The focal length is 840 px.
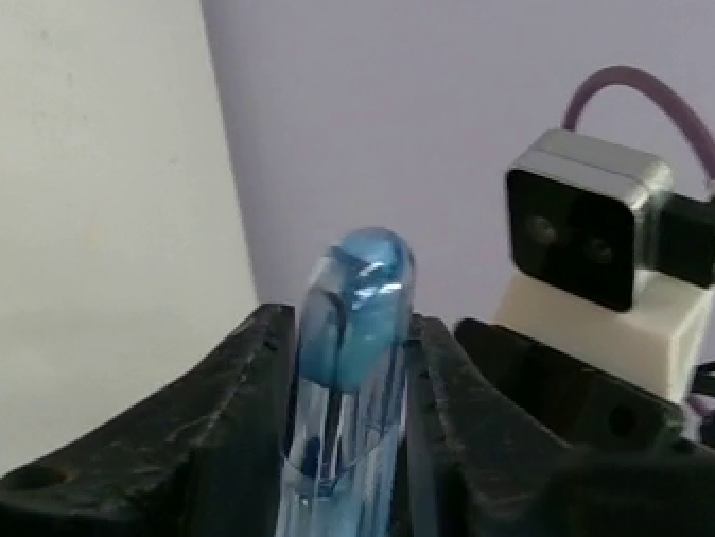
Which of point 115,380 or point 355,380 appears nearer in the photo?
point 355,380

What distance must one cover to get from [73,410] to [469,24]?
0.543 m

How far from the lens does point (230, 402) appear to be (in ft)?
0.328

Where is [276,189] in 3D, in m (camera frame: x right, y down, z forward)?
(-0.086, -0.085, 0.897)

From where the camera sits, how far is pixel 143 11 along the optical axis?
0.756m

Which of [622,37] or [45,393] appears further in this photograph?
[622,37]

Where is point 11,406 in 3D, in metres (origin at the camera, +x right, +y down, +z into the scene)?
(-0.199, 0.079, 0.487)

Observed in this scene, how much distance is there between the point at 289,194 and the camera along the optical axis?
89.2cm

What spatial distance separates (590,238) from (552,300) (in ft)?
0.083

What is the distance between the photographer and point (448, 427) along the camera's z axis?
92 millimetres

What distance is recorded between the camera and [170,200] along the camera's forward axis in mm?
724

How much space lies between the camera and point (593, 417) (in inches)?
8.05

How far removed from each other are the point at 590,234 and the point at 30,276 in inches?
16.10

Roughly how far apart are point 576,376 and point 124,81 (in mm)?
572

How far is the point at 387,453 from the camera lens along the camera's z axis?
14.2cm

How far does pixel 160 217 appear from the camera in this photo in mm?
701

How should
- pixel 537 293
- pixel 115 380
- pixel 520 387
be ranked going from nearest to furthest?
1. pixel 520 387
2. pixel 537 293
3. pixel 115 380

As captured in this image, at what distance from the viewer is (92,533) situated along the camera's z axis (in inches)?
1.93

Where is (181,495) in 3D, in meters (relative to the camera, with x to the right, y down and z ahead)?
(-0.015, 0.019, 0.072)

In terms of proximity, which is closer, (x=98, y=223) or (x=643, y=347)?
(x=643, y=347)

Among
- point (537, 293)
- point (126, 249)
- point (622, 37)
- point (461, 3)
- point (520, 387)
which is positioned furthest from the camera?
point (461, 3)

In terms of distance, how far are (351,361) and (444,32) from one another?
2.532 feet

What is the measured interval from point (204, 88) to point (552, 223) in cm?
67.6
